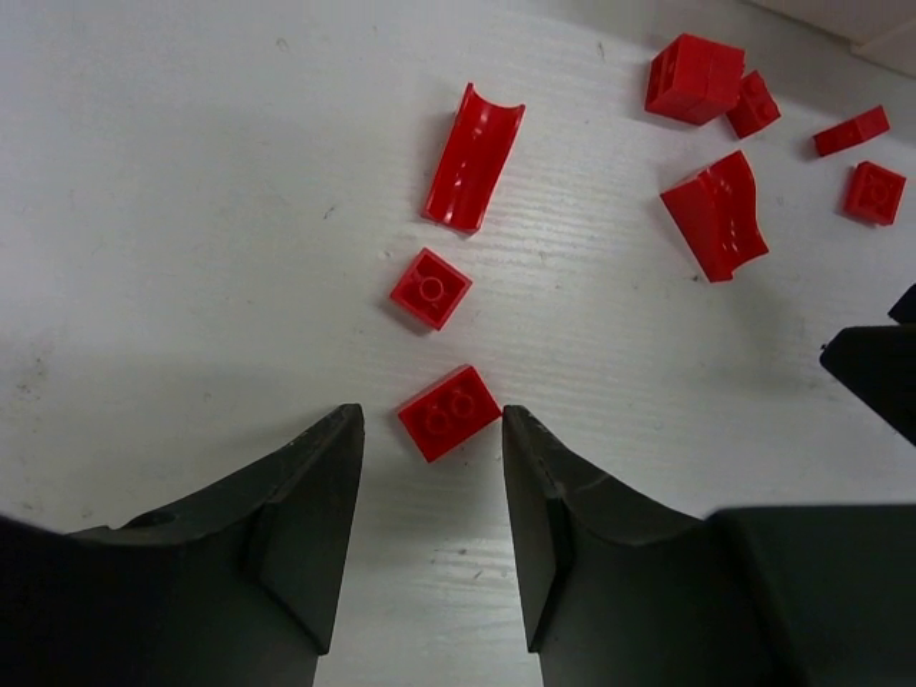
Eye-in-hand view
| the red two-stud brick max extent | 0.024 m |
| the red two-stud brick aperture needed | 0.016 m |
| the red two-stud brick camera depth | 0.149 m |
